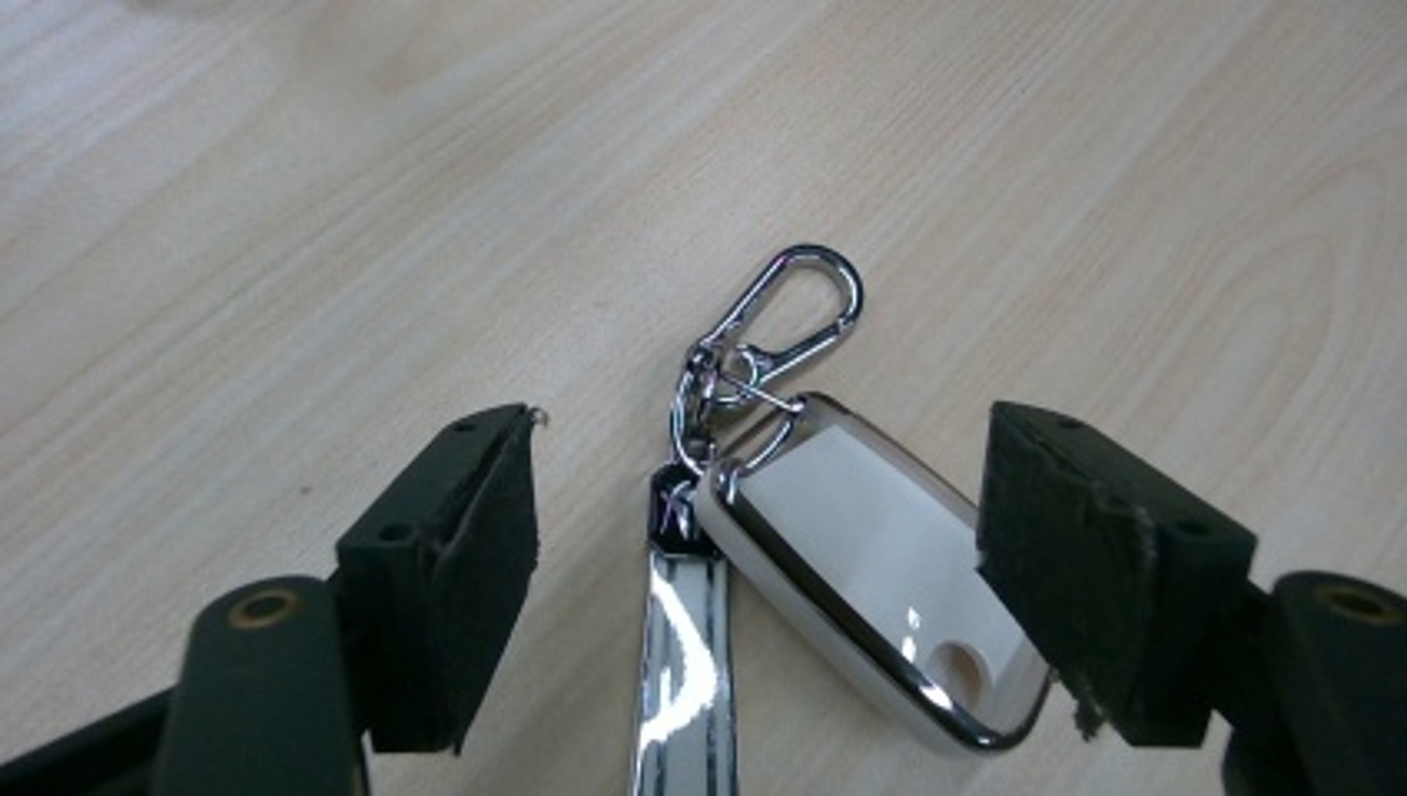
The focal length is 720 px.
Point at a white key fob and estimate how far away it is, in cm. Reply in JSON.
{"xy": [834, 519], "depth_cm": 12.4}
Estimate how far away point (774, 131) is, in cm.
16.6
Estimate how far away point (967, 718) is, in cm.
11.4
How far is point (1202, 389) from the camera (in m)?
0.159
